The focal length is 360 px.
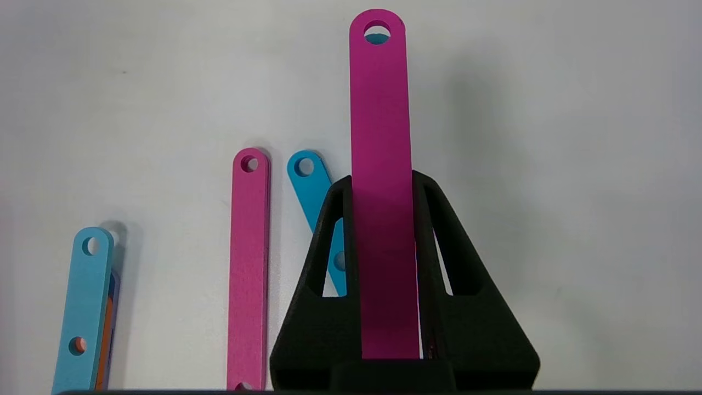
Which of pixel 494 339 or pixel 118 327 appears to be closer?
pixel 494 339

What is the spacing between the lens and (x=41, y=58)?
20.7cm

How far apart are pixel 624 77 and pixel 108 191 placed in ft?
0.90

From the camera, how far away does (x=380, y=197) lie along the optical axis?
0.12 meters

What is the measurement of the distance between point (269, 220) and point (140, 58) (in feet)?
0.40

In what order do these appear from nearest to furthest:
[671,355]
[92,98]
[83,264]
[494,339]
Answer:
[494,339] < [671,355] < [83,264] < [92,98]

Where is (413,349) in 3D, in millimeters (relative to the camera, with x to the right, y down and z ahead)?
(19, 48, 115)

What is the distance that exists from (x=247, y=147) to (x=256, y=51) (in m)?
0.06

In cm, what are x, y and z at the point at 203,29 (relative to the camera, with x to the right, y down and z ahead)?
(-8.4, -9.6, 19.8)

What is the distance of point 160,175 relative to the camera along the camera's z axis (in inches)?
7.57

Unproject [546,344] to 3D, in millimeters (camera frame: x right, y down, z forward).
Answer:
(89, 65, 163)

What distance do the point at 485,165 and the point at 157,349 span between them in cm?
19.1

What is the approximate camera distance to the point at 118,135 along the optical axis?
0.648 ft

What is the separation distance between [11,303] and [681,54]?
369 mm

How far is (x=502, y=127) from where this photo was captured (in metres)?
0.18

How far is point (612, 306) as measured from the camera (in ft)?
0.53

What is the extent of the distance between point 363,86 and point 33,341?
0.724 ft

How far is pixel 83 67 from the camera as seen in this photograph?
0.670 feet

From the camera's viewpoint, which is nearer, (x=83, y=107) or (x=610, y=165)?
(x=610, y=165)

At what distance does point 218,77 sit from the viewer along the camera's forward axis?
0.638 ft

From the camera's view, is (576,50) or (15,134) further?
(15,134)

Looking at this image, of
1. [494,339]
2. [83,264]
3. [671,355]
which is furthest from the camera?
[83,264]

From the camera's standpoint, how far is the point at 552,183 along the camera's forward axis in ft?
0.56
